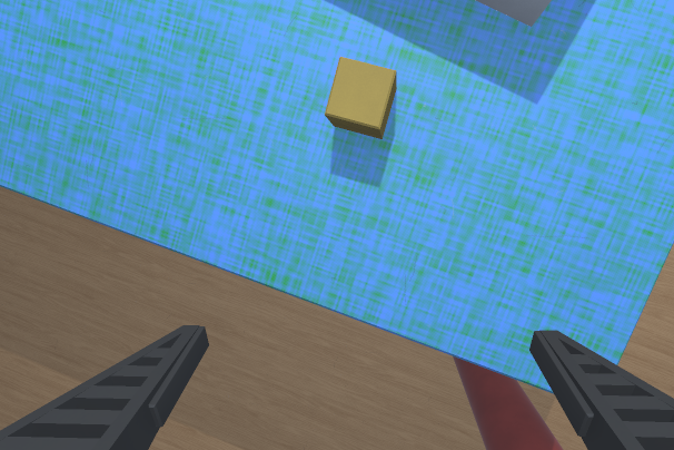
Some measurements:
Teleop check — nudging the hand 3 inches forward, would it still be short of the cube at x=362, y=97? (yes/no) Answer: Yes.
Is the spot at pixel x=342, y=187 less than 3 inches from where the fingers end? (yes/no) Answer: No.
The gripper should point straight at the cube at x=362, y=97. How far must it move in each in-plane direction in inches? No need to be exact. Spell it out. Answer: Left by zero inches, then up by two inches.
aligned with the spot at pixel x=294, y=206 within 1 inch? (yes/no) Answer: No.
